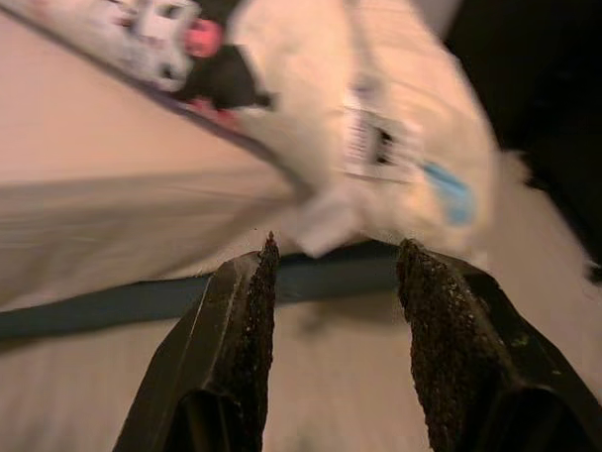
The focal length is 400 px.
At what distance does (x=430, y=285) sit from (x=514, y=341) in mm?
24

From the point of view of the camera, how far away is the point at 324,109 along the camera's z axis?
0.38 meters

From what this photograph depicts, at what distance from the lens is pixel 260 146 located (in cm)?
47.3

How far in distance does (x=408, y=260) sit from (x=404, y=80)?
1.412 feet

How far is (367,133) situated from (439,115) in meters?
0.12

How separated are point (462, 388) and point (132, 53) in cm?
48.7

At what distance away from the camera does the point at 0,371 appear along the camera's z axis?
757 millimetres

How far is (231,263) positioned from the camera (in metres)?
0.09

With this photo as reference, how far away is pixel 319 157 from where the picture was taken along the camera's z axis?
389 millimetres

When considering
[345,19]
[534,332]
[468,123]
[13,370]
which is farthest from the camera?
[13,370]

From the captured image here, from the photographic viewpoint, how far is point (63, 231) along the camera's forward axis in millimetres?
483

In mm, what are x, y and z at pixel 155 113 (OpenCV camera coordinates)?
(-173, -134, 481)

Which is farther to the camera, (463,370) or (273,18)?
(273,18)

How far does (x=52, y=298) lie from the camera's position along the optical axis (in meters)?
0.59

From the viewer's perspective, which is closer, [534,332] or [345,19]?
[534,332]

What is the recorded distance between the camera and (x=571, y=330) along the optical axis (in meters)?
0.86

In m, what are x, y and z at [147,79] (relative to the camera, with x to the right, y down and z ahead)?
(-0.176, -0.166, 0.460)

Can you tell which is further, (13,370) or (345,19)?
(13,370)

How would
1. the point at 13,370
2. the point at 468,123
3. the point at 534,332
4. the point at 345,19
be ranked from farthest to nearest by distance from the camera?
the point at 13,370, the point at 468,123, the point at 345,19, the point at 534,332

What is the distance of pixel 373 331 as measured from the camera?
834 millimetres

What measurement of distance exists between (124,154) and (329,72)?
245 millimetres

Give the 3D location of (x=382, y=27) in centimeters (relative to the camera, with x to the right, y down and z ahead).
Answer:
(11.0, -26.8, 54.7)

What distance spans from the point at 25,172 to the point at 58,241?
0.321ft
